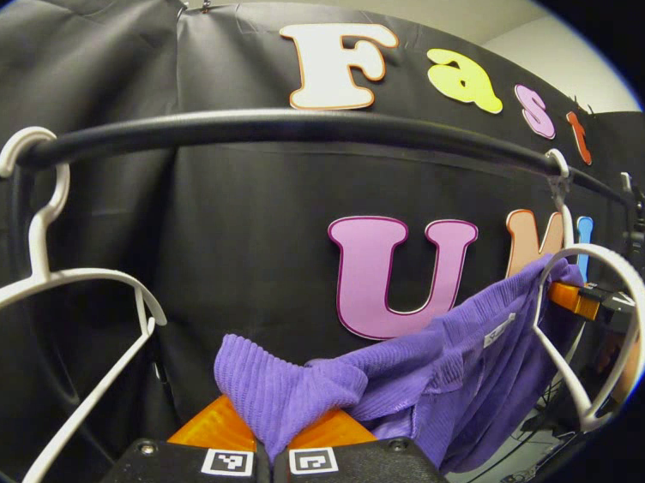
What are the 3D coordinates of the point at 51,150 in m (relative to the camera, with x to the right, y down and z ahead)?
(-0.119, -0.051, 0.071)

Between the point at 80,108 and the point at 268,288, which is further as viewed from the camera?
the point at 268,288

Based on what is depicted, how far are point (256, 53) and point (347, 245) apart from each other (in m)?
0.511

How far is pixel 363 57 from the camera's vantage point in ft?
1.559

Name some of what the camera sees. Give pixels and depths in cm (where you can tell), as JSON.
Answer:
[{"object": "purple ribbed knit garment", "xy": [407, 375]}, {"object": "black rail", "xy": [270, 122], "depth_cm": 10.0}, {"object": "empty white hanger", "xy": [39, 297]}]

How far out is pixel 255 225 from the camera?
45.7cm

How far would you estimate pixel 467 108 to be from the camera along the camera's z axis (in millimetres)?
513

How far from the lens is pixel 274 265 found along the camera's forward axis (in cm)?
46.9

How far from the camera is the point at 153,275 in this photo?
394 mm

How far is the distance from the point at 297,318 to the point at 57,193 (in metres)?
0.449

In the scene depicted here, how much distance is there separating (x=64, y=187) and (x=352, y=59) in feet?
1.981

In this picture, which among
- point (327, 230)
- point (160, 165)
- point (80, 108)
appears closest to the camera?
point (80, 108)

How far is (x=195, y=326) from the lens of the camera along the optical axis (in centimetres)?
42.8

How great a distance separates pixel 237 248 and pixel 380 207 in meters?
0.274

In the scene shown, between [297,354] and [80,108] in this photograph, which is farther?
[297,354]

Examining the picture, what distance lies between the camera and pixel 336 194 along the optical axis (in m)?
0.490

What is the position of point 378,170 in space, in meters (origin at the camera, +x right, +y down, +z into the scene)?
(0.110, -0.150, 0.496)

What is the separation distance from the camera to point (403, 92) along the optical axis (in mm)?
495
